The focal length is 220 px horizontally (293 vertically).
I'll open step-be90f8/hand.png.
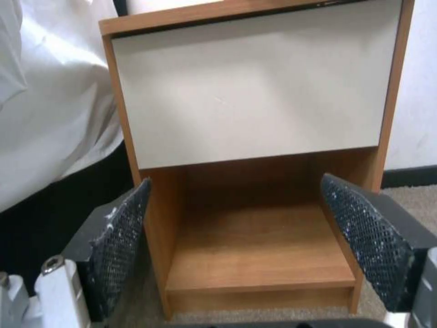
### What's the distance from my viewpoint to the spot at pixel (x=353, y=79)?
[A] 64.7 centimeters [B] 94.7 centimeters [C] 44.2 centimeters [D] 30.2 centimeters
D

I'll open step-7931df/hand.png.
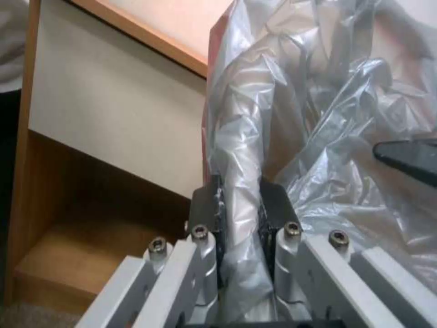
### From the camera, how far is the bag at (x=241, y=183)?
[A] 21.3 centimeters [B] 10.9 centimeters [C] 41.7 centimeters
B

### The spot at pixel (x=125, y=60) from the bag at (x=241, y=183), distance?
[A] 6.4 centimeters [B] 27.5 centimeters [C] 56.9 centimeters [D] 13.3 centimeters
B

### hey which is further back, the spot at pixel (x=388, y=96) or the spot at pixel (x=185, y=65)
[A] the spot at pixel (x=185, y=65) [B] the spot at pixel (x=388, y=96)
A

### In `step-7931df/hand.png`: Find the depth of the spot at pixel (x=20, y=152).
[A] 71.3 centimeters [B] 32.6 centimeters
B

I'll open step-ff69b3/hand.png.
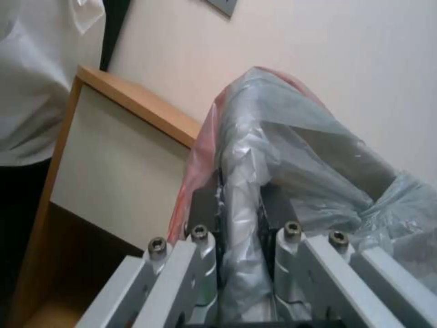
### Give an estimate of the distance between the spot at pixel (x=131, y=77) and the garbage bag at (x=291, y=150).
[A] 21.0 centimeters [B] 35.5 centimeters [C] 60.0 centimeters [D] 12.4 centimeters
C

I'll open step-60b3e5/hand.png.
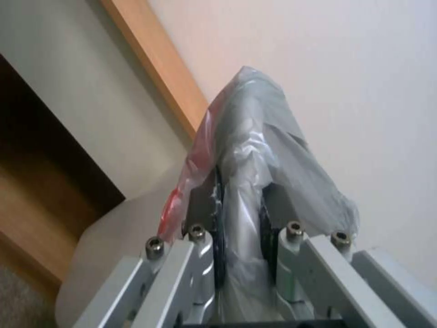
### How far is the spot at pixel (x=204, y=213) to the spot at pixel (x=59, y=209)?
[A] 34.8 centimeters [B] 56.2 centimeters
B

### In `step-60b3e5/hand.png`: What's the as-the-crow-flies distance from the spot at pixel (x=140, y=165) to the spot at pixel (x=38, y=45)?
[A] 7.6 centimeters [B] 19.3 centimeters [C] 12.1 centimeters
B

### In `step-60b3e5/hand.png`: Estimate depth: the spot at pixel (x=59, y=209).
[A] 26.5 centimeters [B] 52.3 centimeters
B

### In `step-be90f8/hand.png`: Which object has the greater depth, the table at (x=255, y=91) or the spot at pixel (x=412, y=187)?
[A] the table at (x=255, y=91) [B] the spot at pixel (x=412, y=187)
B

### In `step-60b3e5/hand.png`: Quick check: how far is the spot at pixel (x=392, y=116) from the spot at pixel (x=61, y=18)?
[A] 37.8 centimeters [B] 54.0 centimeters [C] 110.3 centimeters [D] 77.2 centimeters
D

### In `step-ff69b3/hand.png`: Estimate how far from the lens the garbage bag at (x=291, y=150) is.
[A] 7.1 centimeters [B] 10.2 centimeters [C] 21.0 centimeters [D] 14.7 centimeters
D

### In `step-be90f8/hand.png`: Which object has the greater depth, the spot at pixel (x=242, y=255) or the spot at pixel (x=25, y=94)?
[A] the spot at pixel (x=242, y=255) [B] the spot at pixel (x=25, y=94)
A

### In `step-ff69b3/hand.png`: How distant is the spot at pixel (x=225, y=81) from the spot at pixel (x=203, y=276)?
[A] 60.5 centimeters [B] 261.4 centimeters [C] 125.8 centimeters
A

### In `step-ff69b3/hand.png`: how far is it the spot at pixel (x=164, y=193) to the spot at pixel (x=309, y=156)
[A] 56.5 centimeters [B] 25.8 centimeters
B

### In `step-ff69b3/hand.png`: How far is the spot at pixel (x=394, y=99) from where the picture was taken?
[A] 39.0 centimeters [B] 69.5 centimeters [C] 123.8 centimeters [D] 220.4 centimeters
B

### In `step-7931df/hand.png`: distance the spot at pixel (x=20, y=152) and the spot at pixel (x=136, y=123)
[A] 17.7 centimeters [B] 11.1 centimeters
A

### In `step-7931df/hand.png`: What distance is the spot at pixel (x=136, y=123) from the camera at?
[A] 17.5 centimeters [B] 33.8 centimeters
B

